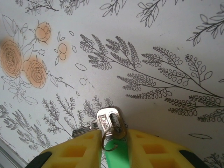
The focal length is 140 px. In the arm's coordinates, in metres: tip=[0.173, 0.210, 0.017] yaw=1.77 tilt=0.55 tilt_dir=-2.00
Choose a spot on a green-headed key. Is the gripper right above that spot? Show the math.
Green-headed key: pixel (111, 123)
Spot straight below the gripper: (118, 132)
Gap right in the image ≈ -0.006 m
Gap up in the image ≈ 0.005 m
Image right, in the arm's axes = (cos(yaw), sin(yaw)) = (cos(1.77), sin(1.77)) = (-0.198, 0.980)
Image up, in the arm's axes = (-sin(yaw), cos(yaw)) = (-0.980, -0.198)
Move = gap right · image right + gap up · image up = -0.006 · (-0.198, 0.980) + 0.005 · (-0.980, -0.198) = (-0.004, -0.007) m
Goal = tip + move = (0.173, 0.210) + (-0.004, -0.007) = (0.169, 0.203) m
Length of the move = √((-0.004)² + (-0.007)²) = 0.008 m
Lined up (within 0.02 m)? 0.008 < 0.02, so yes
